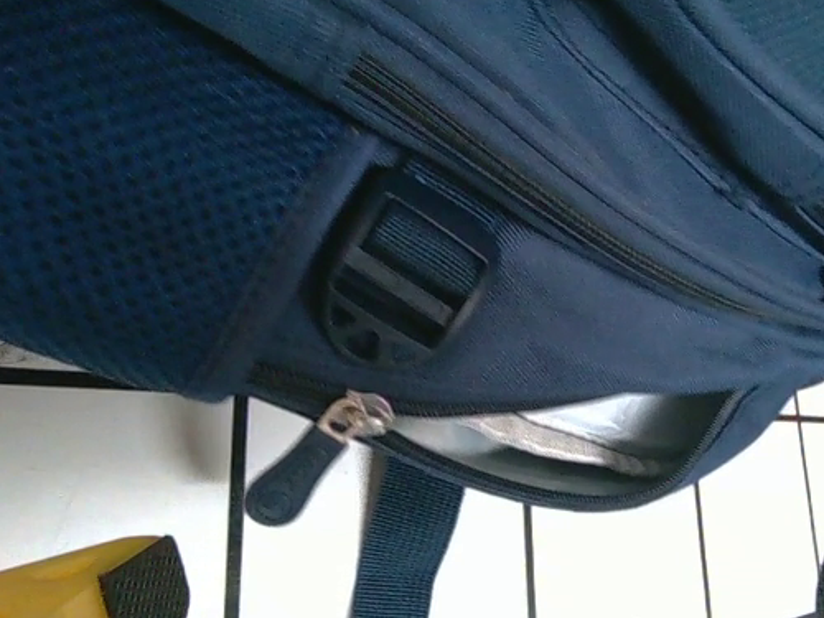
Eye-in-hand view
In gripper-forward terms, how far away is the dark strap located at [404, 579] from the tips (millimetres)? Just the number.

70

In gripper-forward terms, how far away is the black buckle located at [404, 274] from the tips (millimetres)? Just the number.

24

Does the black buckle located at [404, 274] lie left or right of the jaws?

left

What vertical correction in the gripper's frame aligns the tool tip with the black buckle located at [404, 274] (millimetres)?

up 37

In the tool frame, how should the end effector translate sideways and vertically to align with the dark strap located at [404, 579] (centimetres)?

left 2.7 and down 7.7

